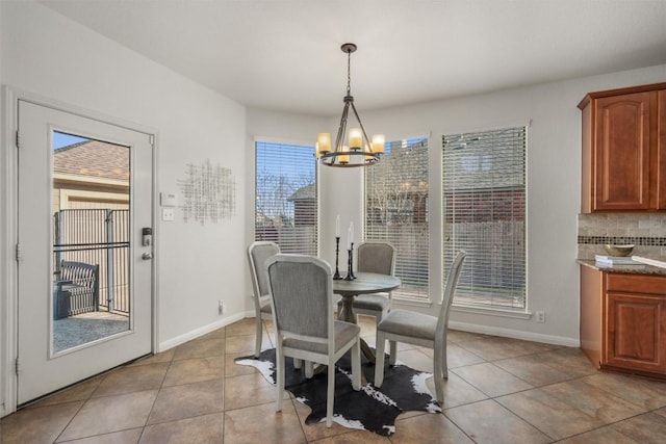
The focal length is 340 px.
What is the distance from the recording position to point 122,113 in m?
2.88

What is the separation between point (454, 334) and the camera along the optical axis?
3789 millimetres

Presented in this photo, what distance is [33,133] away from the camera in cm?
230

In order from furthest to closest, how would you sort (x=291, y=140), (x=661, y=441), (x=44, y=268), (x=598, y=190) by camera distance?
1. (x=291, y=140)
2. (x=598, y=190)
3. (x=44, y=268)
4. (x=661, y=441)

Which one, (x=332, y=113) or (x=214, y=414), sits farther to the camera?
(x=332, y=113)

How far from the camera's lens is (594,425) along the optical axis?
2086 millimetres

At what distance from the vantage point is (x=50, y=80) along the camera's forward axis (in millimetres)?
2379

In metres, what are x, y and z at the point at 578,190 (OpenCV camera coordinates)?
(2.50, -0.32, 3.43)

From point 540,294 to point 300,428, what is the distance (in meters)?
2.90

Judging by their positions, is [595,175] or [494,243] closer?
[595,175]

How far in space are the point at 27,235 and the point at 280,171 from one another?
108 inches

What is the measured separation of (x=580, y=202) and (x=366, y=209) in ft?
7.66

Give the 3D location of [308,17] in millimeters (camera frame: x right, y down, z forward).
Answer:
(-177, -1480, 2426)

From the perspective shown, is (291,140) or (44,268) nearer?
(44,268)

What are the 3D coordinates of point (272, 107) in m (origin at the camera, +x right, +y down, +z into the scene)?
(-0.79, -1.48, 4.35)

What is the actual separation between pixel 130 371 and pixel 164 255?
1.05m

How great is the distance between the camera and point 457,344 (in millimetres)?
3451

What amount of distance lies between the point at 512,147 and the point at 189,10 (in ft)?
11.0

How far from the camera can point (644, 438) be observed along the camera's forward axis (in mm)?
1978

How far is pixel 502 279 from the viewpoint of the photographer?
12.4ft

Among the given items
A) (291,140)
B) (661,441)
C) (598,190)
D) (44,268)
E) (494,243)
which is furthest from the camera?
(291,140)

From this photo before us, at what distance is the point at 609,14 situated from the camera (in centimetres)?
237

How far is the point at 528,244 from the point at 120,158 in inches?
161
